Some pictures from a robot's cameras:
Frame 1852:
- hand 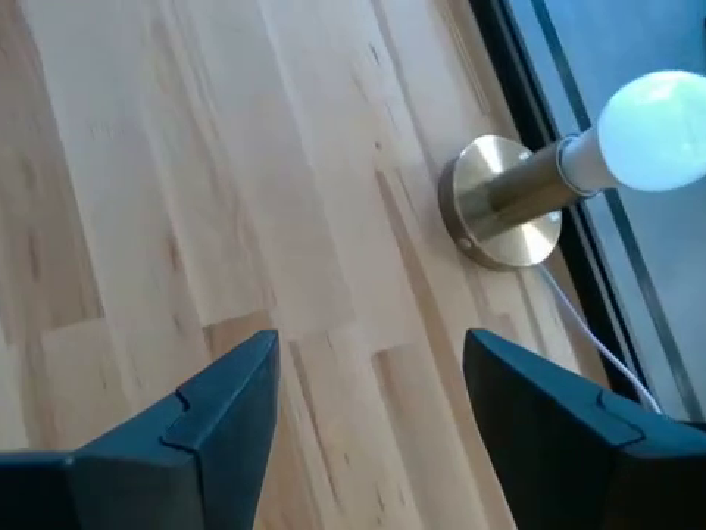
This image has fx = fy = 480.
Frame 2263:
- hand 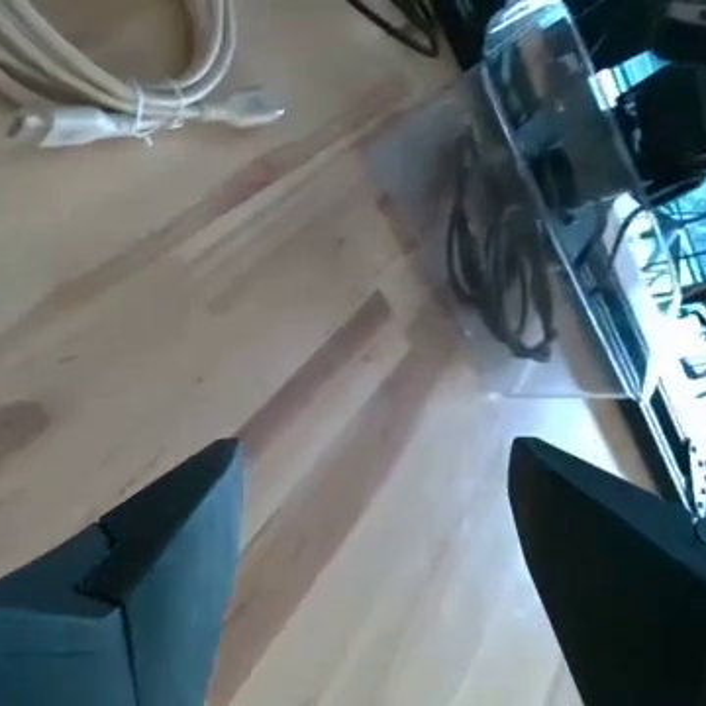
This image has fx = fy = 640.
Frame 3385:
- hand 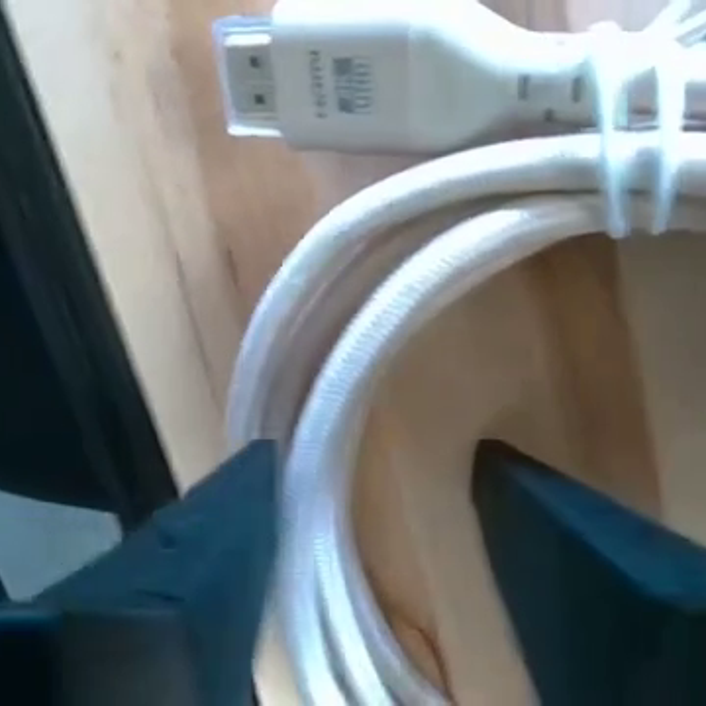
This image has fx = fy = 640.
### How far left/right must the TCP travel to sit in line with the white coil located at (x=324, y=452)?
Close to 11 millimeters to the left.

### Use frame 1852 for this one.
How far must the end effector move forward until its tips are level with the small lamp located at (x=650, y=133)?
Looks like 143 millimeters.

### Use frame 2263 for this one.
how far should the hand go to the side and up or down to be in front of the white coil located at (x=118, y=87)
100 millimeters to the left and 67 millimeters up, roughly.

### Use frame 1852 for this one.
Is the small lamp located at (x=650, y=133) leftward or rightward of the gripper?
Right, I think.

